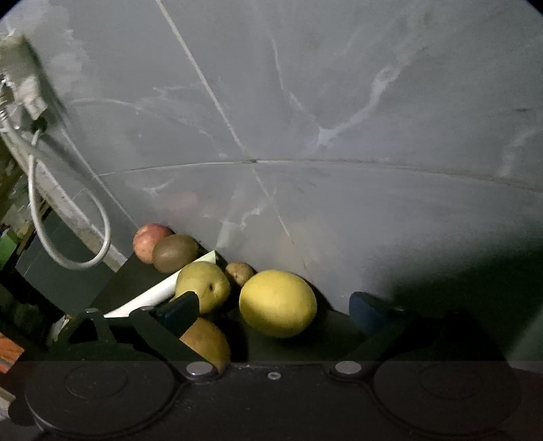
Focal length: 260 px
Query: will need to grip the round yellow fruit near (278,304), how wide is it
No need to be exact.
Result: About 6 centimetres across.
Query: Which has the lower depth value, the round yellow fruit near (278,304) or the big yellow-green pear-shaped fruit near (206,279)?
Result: Going with the round yellow fruit.
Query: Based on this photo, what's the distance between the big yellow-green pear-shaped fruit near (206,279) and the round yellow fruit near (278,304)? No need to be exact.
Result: approx 8 centimetres
